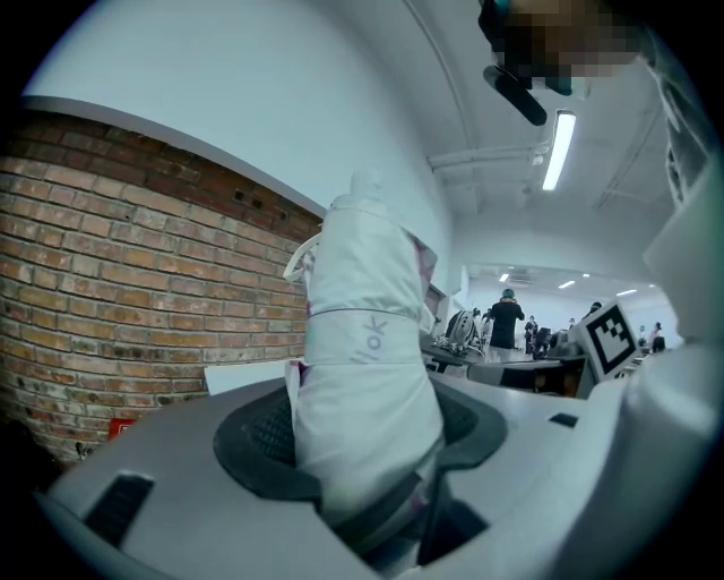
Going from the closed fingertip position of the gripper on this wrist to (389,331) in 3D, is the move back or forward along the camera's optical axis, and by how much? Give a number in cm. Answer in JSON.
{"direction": "back", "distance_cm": 3.2}

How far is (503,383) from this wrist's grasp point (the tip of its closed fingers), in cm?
14.4

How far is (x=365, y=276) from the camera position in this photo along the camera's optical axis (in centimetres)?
8.6

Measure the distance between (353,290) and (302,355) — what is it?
84.5 cm

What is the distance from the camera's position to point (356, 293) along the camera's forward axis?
0.082 m

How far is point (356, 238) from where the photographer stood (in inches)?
3.73

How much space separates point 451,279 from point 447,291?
291 mm

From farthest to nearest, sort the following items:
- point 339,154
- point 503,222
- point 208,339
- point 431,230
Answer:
point 503,222, point 431,230, point 339,154, point 208,339

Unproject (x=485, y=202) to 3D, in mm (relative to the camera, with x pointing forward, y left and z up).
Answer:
(2640, -2417, 1703)

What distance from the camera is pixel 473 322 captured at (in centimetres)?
156.9

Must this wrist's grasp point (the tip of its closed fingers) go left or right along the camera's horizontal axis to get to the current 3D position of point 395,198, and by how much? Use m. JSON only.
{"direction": "right", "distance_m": 0.237}

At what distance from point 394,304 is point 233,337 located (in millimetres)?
696

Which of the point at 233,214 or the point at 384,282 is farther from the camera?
the point at 233,214

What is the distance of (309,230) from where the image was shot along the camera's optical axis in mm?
772

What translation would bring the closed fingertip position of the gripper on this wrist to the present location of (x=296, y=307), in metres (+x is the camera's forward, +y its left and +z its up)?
(0.654, 0.303, -0.026)

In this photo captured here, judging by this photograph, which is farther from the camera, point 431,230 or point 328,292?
point 431,230

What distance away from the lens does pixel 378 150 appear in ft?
2.897

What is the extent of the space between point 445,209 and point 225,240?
2.804 meters

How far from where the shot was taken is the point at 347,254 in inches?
3.60

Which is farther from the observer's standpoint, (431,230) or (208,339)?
(431,230)

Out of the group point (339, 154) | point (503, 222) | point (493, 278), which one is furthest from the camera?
point (493, 278)

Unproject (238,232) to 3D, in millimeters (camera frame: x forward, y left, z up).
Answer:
(526, 443, 210)

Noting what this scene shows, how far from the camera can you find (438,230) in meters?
2.069

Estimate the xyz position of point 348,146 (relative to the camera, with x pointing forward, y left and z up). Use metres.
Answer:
(0.698, 0.056, 0.713)

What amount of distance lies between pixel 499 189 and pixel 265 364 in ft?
12.323

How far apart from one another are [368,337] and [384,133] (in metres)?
1.387

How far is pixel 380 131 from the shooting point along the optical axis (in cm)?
88.3
